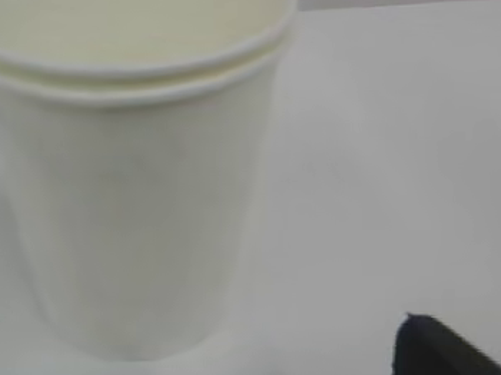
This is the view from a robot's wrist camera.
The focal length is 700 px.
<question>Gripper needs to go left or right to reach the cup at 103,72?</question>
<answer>left</answer>
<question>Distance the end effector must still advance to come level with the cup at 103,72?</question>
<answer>It's 0.6 inches.</answer>
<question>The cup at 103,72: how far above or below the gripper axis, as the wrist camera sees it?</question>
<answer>Just 1.9 inches up.</answer>
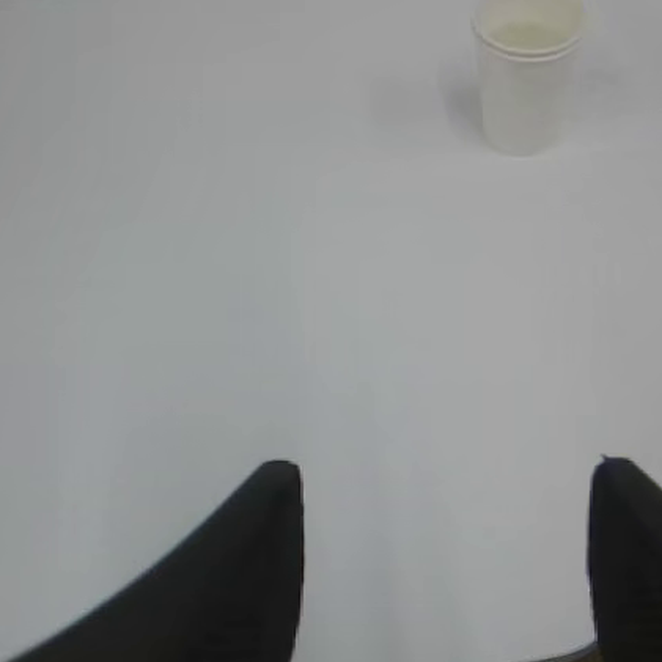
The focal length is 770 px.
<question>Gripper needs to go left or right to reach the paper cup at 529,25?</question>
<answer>right</answer>
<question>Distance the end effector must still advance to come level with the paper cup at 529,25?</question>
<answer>It's 17.2 inches.</answer>
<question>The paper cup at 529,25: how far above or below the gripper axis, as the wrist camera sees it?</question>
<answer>Just 2.6 inches up.</answer>
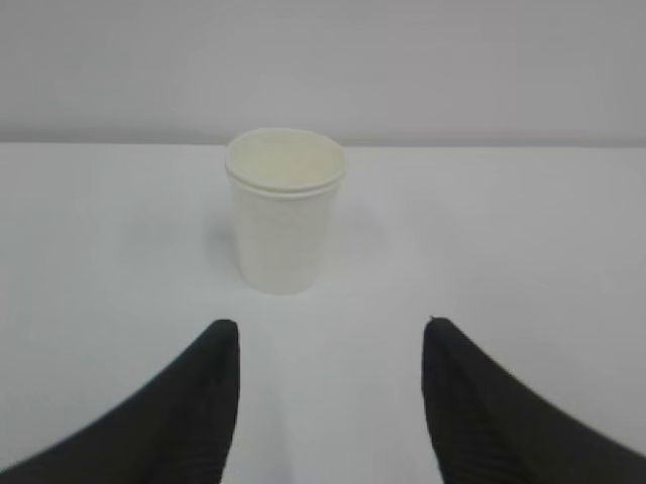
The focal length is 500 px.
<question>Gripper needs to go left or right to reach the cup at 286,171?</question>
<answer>left</answer>
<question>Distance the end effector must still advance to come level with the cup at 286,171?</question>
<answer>It's 7.7 inches.</answer>
